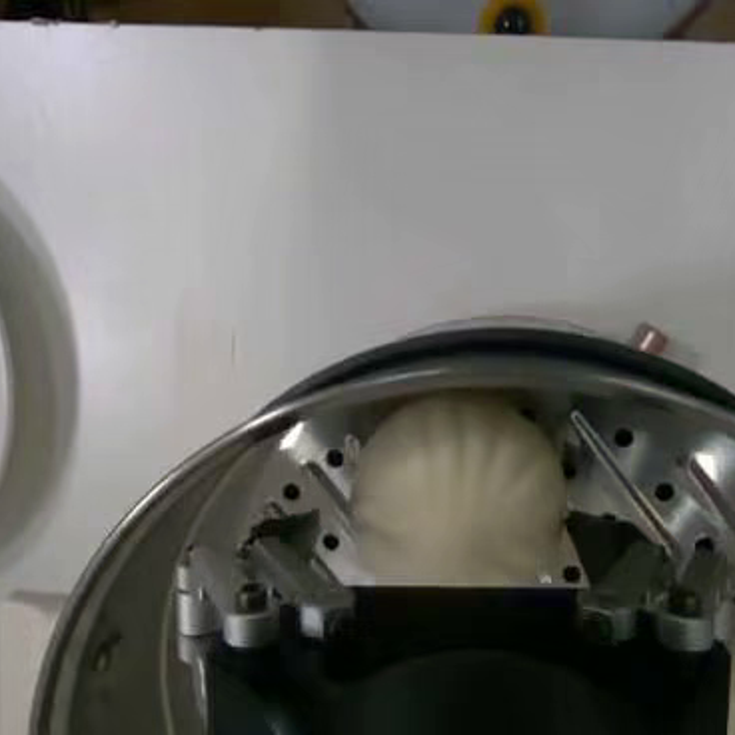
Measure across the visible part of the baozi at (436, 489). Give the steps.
Real size ≈ 7.6 cm
Edge pixels: (356, 489), (566, 489)
Apparent size = 566 − 356 = 210 px
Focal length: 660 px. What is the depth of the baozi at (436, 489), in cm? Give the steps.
Distance = focal length × real size ÷ apparent size = 660 × 7.6 ÷ 210 = 23.9 cm
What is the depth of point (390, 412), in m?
0.248
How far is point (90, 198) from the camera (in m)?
0.405
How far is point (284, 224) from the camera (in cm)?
39.4
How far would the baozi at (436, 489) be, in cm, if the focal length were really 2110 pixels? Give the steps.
Distance = focal length × real size ÷ apparent size = 2110 × 7.6 ÷ 210 = 76.4 cm
